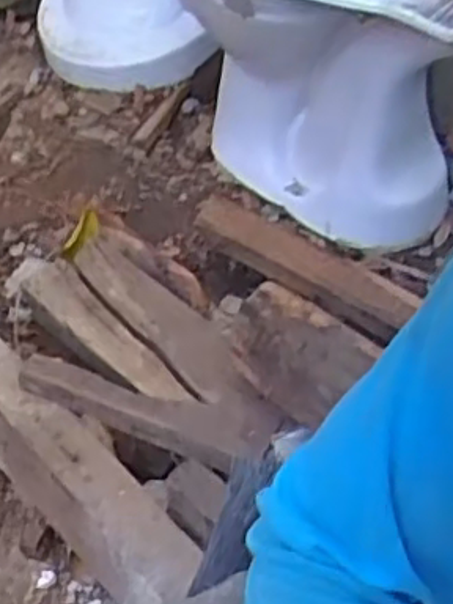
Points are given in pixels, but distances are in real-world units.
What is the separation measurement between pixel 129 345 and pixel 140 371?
0.155ft

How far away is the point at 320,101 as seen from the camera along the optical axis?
1.298 meters

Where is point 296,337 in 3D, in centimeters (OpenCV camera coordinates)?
(7.4, 3.9, 93.9)

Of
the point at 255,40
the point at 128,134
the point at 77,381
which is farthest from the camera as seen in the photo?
the point at 128,134

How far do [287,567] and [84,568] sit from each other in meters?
0.622

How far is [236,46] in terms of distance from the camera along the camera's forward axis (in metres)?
1.259

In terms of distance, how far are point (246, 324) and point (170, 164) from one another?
0.608 metres

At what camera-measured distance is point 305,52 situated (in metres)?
1.238

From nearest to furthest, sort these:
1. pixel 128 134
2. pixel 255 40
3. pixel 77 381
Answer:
pixel 77 381 < pixel 255 40 < pixel 128 134

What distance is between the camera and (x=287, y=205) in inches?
55.39

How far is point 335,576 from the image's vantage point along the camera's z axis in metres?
0.399

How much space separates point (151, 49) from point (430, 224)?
592mm

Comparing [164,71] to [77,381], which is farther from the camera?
[164,71]

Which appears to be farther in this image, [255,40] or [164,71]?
[164,71]

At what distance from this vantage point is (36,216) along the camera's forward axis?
1.474 meters

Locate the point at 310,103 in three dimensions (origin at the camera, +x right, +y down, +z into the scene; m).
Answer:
(0.119, -0.274, 1.316)

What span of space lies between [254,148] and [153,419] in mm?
581

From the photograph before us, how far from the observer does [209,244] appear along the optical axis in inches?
51.40

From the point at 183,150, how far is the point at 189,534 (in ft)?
2.693

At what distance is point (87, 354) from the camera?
120.8 cm

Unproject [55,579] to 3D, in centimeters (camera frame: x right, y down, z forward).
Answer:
(-19.6, 31.7, 97.5)

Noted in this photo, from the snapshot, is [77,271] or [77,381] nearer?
[77,381]

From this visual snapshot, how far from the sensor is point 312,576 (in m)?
0.400
